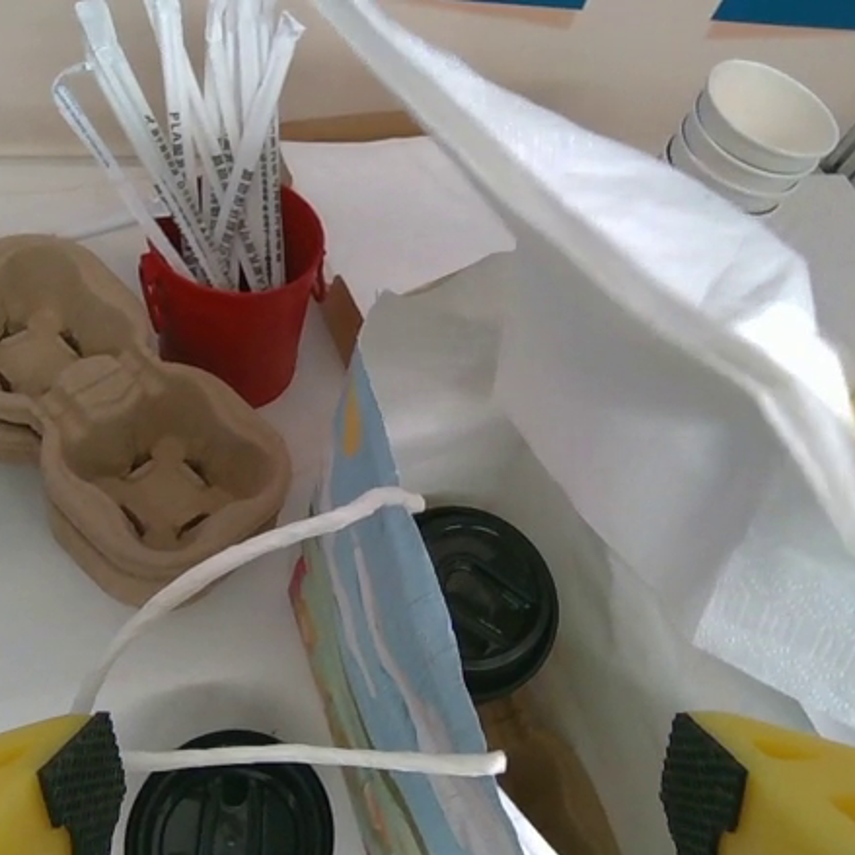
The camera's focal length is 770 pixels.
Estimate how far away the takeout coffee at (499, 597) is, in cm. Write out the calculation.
Actual size ≈ 8.3 cm
Opposite edges: (471, 506), (525, 683)
Apparent size = √((525 − 471)² + (683 − 506)²) = 185 px
Distance = focal length × actual size / apparent size = 770 × 8.3 / 185 = 34.5 cm
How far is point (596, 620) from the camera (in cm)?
34.7
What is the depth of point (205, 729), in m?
0.40
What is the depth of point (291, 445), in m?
0.50
